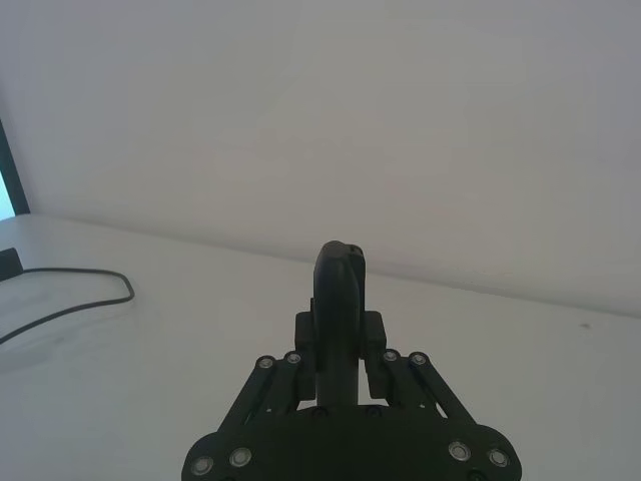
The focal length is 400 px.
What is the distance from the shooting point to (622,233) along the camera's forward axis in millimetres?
430

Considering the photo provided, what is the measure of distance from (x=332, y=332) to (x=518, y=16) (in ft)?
1.26

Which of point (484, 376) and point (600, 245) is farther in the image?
point (600, 245)

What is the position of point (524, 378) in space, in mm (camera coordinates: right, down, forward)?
(182, 124, 352)

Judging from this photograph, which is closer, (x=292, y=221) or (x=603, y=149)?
(x=603, y=149)

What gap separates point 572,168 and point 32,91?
0.72 meters

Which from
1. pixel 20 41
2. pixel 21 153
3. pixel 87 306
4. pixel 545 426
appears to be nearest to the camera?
pixel 545 426

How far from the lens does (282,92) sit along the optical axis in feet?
1.54

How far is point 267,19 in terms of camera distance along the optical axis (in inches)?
17.24

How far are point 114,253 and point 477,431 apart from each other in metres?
0.54

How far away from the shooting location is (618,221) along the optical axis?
42.6 cm

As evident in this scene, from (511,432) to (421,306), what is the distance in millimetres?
161

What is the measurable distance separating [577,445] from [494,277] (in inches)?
9.08

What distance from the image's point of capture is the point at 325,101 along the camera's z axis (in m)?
0.46

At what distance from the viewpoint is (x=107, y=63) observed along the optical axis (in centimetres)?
51.4

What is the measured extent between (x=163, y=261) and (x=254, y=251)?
0.409ft

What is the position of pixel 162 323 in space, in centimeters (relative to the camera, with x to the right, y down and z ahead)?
(-16.5, 8.5, 40.4)

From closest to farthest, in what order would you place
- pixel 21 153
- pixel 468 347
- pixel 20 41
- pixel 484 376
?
1. pixel 484 376
2. pixel 468 347
3. pixel 20 41
4. pixel 21 153

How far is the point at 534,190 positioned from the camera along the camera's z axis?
0.44 meters

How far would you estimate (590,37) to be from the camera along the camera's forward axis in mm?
369

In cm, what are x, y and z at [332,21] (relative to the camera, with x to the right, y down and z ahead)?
(1.0, -23.6, 42.1)

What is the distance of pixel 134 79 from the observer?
1.685ft
